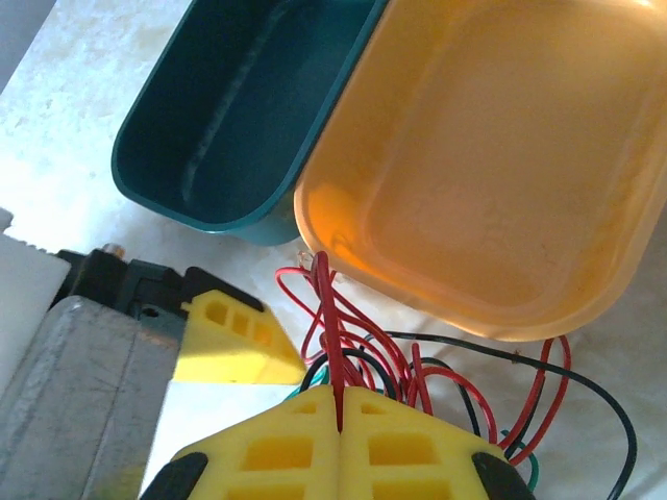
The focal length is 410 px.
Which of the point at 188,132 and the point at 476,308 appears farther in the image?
the point at 188,132

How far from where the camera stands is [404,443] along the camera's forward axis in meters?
0.072

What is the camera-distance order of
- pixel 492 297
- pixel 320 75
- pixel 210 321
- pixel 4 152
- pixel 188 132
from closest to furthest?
pixel 210 321 < pixel 492 297 < pixel 320 75 < pixel 188 132 < pixel 4 152

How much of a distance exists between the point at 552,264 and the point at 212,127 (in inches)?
11.19

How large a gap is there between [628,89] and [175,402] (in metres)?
0.354

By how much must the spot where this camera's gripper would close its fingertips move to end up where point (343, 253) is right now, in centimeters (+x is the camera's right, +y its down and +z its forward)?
(0.5, -3.6, 12.9)

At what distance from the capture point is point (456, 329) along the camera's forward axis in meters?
0.238

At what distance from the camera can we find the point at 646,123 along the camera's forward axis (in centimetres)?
22.7

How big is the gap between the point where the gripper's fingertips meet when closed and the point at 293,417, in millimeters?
20

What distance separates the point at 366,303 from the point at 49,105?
17.71 inches

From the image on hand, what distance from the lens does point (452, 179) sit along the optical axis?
0.858 ft

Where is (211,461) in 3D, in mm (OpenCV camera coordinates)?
(-19, 31, 62)

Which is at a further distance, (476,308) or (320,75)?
(320,75)

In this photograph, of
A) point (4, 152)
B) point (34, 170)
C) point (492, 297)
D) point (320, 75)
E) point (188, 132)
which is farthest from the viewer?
point (4, 152)

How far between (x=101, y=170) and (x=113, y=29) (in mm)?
189

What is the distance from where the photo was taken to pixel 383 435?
0.071 m

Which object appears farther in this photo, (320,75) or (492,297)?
(320,75)

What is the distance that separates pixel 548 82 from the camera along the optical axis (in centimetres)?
25.6

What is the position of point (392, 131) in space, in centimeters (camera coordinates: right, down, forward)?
(3.9, -8.2, 27.3)

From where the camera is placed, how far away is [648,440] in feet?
0.631

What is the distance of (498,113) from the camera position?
10.34 inches

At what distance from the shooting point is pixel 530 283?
0.227m

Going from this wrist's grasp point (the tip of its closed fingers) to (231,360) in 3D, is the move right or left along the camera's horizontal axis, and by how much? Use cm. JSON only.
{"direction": "left", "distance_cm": 4.5}

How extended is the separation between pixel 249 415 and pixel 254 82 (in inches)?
10.51

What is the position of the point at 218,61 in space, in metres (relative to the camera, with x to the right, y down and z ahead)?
(-0.099, -0.165, 0.350)

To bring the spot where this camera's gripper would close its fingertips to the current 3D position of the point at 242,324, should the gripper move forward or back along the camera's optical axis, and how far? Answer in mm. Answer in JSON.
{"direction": "forward", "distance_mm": 83}

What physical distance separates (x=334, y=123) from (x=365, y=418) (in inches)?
7.29
